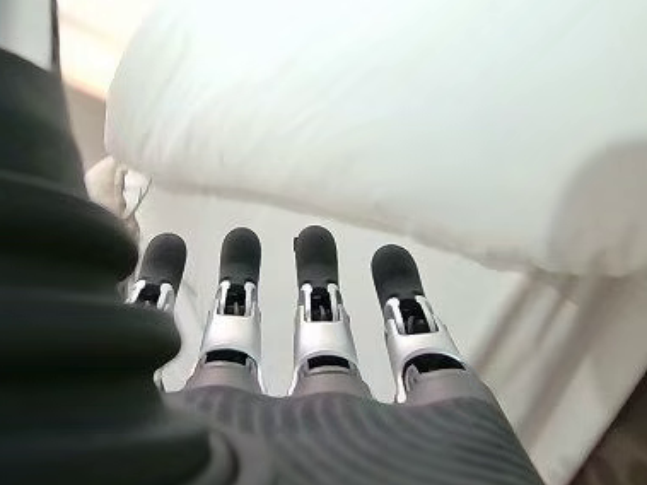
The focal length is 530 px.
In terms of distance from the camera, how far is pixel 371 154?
0.50 m

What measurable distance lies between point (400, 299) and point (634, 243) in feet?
0.89

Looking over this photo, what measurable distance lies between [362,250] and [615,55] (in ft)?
0.91

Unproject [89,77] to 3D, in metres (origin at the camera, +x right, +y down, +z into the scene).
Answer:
(-1.213, -0.847, 2.552)

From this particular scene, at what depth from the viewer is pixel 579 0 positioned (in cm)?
39.1

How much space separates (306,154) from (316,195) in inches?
1.82

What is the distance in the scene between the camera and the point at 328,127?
549 mm

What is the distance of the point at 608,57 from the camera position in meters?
0.38

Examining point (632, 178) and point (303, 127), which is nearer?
point (632, 178)

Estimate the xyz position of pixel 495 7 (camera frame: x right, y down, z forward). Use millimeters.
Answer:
(136, -188, 432)

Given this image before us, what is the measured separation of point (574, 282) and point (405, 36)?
246 millimetres

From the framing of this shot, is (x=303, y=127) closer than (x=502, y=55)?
No

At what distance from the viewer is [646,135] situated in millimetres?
362

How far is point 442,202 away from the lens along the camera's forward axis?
45.2 centimetres

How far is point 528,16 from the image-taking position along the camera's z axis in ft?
1.35

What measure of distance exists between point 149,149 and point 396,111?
69.3 centimetres

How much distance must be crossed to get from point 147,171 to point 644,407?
0.89m

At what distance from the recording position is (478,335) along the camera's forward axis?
465mm

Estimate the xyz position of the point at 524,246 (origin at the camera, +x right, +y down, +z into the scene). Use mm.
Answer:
(139, 0, 414)

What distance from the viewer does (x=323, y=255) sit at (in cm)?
17.4
